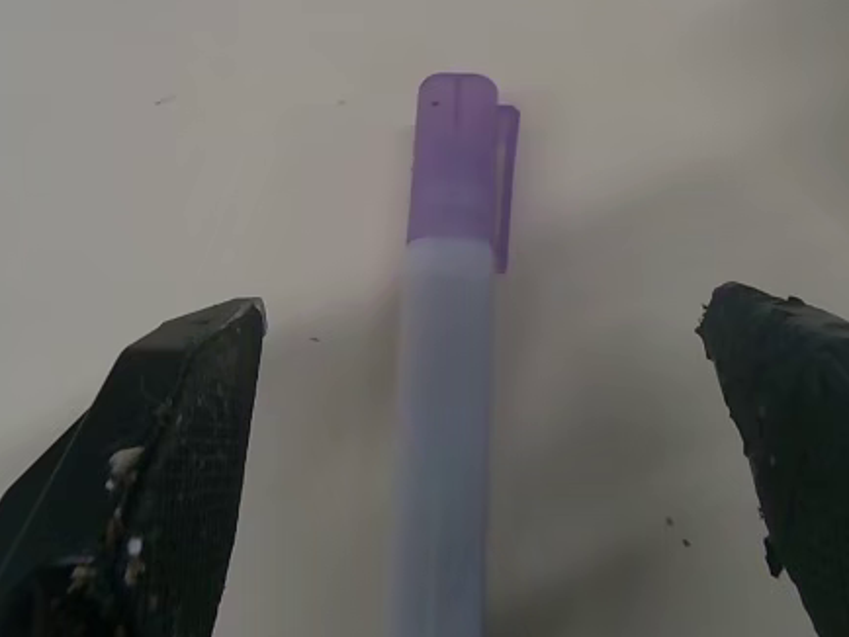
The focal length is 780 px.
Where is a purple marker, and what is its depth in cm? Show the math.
Pixel: (454, 348)
Opposite edges: (398, 394), (492, 400)
Size in pixels = sqrt((492 - 398)^2 + (400 - 394)^2) = 94 px
Real size: about 1.6 cm
Distance = focal length * real size / size in pixels = 780 * 1.6 / 94 = 13.3 cm
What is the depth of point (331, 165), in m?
0.172
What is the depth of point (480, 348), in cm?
13.1
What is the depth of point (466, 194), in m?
0.141
